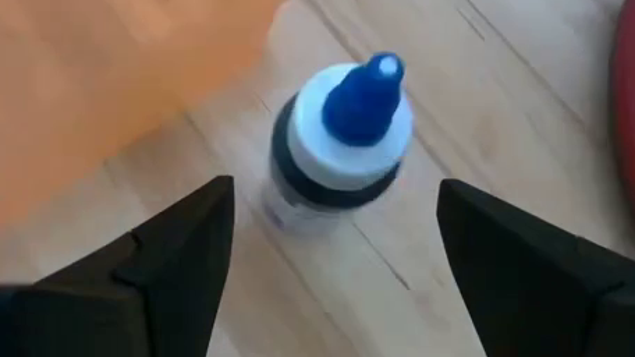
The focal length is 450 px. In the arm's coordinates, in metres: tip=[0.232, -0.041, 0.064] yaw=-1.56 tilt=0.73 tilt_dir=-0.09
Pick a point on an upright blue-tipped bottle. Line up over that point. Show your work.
Upright blue-tipped bottle: pixel (337, 138)
Where the gripper would land: (338, 197)
Offset right in the picture: about -0.003 m
Offset up in the picture: about 0.010 m
Picture right, in the arm's axes = (cos(yaw), sin(yaw)) = (cos(-1.56), sin(-1.56)) = (0.011, -1.000)
Picture up, in the arm's axes = (-sin(yaw), cos(yaw)) = (1.000, 0.011)
Move = offset right * picture right + offset up * picture up = -0.003 * (0.011, -1.000) + 0.010 * (1.000, 0.011) = (0.010, 0.003) m
Goal = tip + move = (0.232, -0.041) + (0.010, 0.003) = (0.242, -0.038) m
Length of the move = sqrt(0.010^2 + 0.003^2) = 0.010 m
Lined up to begin with (within 0.02 m)? 0.010 < 0.02, so yes
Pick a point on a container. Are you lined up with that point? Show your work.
Container: pixel (31, 20)
Where the gripper would land: (338, 197)
Offset right in the picture: about -0.124 m
Offset up in the picture: about 0.092 m
Picture right, in the arm's axes = (cos(yaw), sin(yaw)) = (cos(-1.56), sin(-1.56)) = (0.011, -1.000)
Picture up, in the arm's axes = (-sin(yaw), cos(yaw)) = (1.000, 0.011)
Move = offset right * picture right + offset up * picture up = -0.124 * (0.011, -1.000) + 0.092 * (1.000, 0.011) = (0.091, 0.125) m
Goal = tip + move = (0.232, -0.041) + (0.091, 0.125) = (0.323, 0.084) m
Length of the move = sqrt(0.091^2 + 0.125^2) = 0.155 m
Lined up (within 0.02 m)? 0.155 >= 0.02, so no
